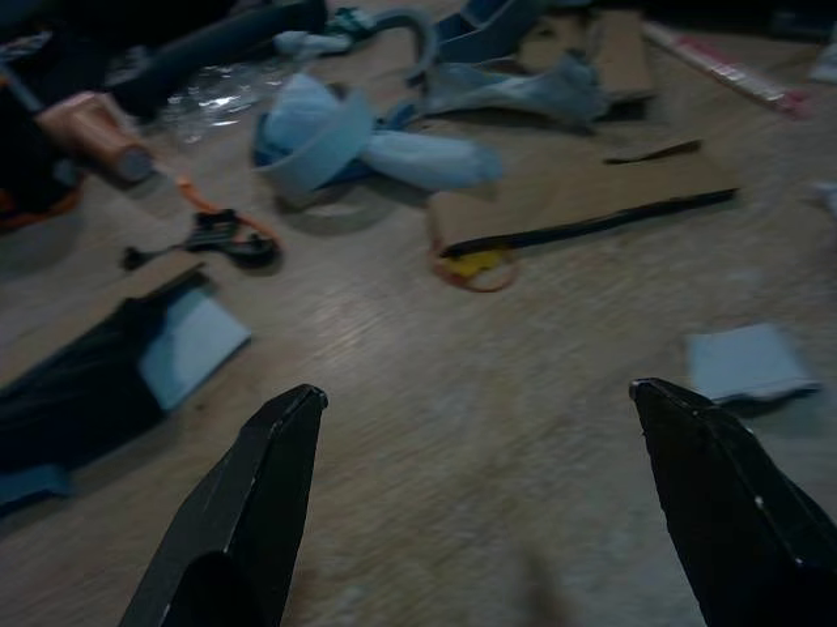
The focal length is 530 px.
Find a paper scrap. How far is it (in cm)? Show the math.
Position in the image: (748, 362)
Edge pixels: (690, 378), (802, 358)
Apparent span = √((802 - 690)² + (378 - 358)²) = 114 px
Actual span ≈ 4.2 cm
Distance = focal length × actual span / apparent span = 530 × 4.2 / 114 = 19.5 cm
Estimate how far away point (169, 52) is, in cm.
44.0
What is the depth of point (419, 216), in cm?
29.7
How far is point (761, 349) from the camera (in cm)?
20.2
